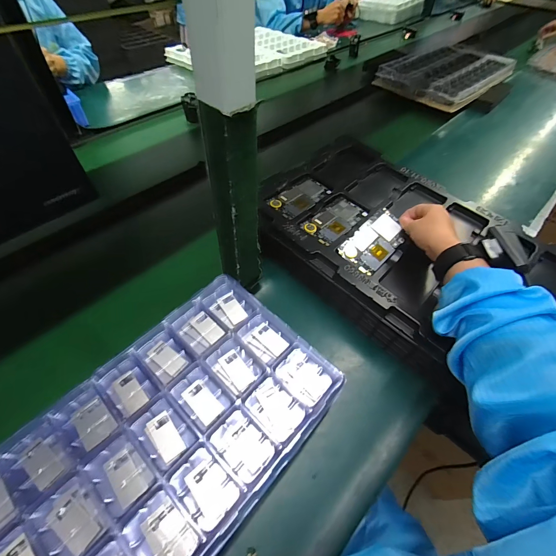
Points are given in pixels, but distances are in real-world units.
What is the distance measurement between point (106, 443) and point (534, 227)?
0.90 meters

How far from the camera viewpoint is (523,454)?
0.695ft

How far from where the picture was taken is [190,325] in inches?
14.49

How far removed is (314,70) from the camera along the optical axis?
1.26 meters

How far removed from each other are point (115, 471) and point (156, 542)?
0.07 meters

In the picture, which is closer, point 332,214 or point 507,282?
point 507,282

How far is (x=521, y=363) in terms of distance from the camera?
274mm

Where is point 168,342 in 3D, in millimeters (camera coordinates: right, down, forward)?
(-129, 77, 354)

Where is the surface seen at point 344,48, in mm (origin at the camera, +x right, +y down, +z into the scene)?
(294, -1007, 1317)

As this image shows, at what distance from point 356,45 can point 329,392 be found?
5.047 feet

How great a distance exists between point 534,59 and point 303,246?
1555 mm

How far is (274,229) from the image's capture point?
0.51 meters

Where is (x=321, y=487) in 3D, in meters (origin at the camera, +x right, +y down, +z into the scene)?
(0.053, 0.253, 0.362)

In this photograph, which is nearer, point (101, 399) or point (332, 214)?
point (101, 399)

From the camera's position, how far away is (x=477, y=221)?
0.57m

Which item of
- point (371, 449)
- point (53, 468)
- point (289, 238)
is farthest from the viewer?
point (289, 238)

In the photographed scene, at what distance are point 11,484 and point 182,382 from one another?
0.542 feet

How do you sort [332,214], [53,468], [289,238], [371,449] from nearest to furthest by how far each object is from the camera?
[53,468], [371,449], [289,238], [332,214]

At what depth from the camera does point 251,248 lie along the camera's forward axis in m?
0.44

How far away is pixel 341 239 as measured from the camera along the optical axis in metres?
0.50

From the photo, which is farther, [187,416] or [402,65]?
[402,65]

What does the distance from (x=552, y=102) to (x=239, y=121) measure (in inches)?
65.74

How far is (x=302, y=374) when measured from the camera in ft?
1.12
